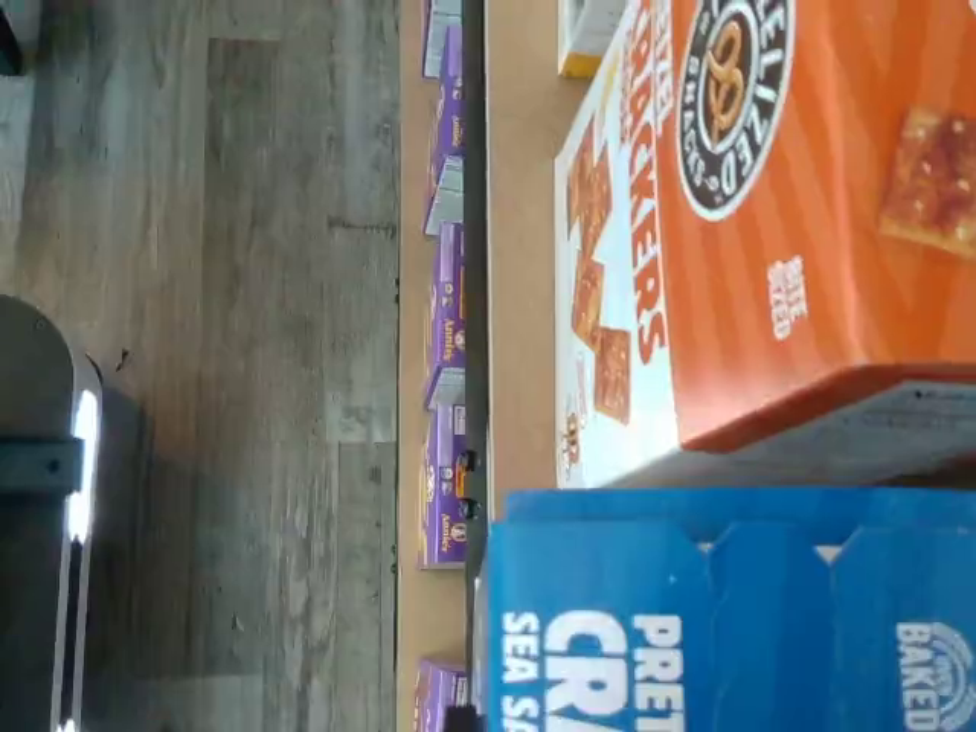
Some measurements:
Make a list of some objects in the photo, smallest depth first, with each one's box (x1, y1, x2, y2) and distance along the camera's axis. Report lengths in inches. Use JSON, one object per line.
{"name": "orange cracker box", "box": [555, 0, 976, 486], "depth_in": 6.7}
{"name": "purple box", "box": [413, 659, 468, 732], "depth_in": 30.1}
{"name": "purple box", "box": [418, 406, 467, 569], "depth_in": 30.8}
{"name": "purple box", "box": [424, 224, 467, 409], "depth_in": 32.4}
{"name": "purple box", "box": [425, 26, 465, 236], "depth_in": 35.6}

